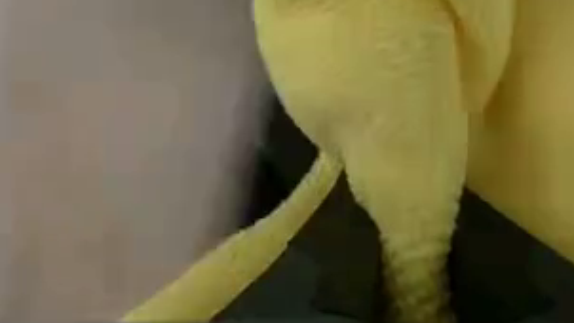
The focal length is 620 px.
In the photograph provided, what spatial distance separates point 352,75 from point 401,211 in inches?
0.75

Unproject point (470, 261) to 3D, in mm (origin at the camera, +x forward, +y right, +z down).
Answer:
(71, 21, 11)

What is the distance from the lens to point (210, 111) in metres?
0.12

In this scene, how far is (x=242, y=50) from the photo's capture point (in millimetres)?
127

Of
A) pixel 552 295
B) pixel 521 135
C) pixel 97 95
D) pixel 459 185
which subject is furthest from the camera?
pixel 97 95

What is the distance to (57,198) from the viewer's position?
0.391 ft

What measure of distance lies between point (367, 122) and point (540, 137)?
0.135 feet

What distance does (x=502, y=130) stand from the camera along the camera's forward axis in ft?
0.34

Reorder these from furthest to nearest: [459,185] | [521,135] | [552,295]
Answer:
[521,135]
[459,185]
[552,295]

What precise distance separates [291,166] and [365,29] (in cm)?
4.5

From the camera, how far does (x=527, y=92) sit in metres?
0.10

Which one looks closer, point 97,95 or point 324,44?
point 324,44

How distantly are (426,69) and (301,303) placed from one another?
0.04 m

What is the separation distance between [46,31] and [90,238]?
0.04m

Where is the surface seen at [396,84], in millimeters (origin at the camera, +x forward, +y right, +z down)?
(79, 14, -10)

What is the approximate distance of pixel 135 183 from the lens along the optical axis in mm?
120

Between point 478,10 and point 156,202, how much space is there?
6.8 cm

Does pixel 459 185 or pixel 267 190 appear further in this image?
pixel 267 190

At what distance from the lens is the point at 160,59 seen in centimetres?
12.6

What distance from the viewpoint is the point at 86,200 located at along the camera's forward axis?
119 millimetres

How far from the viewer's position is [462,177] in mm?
83

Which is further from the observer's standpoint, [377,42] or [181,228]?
[181,228]

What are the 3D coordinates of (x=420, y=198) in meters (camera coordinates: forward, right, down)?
(0.079, 0.017, 0.005)
